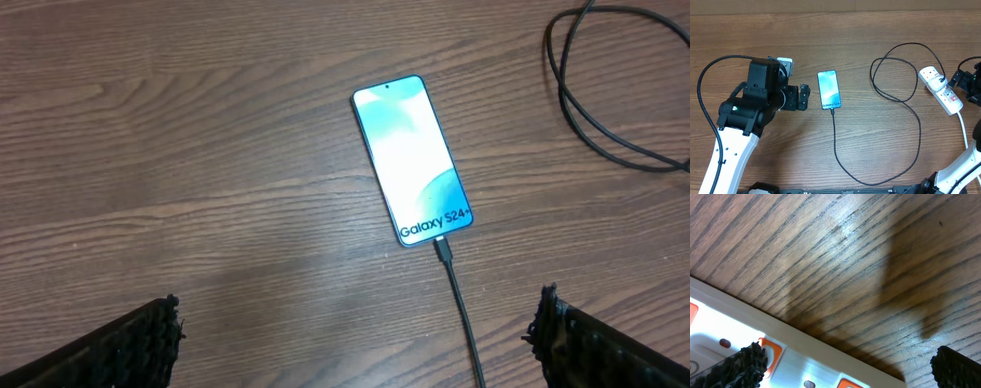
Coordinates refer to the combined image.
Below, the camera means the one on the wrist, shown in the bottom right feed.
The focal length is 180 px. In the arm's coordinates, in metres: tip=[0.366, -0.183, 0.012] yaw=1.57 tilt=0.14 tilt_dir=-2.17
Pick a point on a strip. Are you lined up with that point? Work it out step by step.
Strip: at (817, 363)
Going straight down, the gripper lands at: (855, 333)
Offset right in the image ≈ -0.020 m
Offset up in the image ≈ -0.010 m
Image right, in the arm's axes = (cos(yaw), sin(yaw)) = (cos(1.57), sin(1.57)) = (0.001, 1.000)
Image up, in the arm's axes = (-sin(yaw), cos(yaw)) = (-1.000, 0.001)
Move = offset right · image right + offset up · image up = -0.020 · (0.001, 1.000) + (-0.010) · (-1.000, 0.001) = (0.010, -0.020) m
New position = tip + move = (0.366, -0.183) + (0.010, -0.020) = (0.376, -0.203) m
Length of the move = √(0.010² + (-0.020)²) = 0.022 m
Lined up (within 0.02 m)? 0.022 ≥ 0.02, so no
